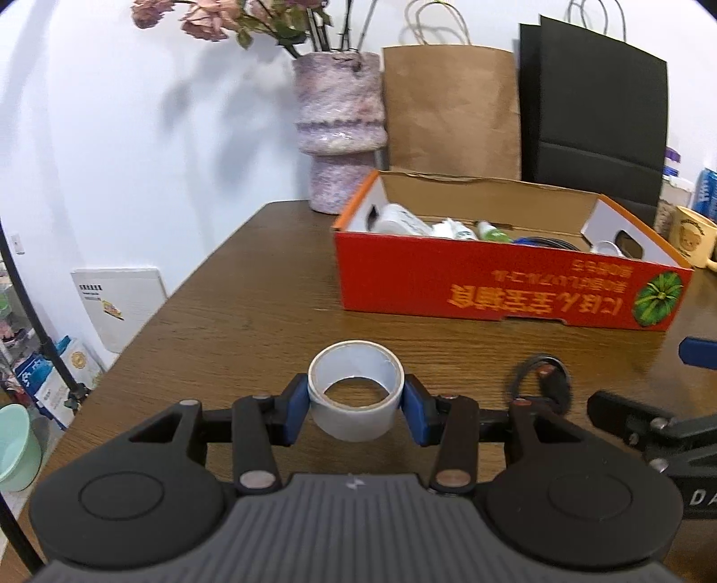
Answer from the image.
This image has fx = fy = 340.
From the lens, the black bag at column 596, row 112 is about 34.0 cm away.
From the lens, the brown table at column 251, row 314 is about 28.5 cm away.
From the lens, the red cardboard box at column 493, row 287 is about 24.0 cm away.
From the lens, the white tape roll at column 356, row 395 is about 20.6 cm away.
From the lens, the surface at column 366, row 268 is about 25.3 cm away.
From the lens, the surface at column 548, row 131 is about 37.4 cm away.
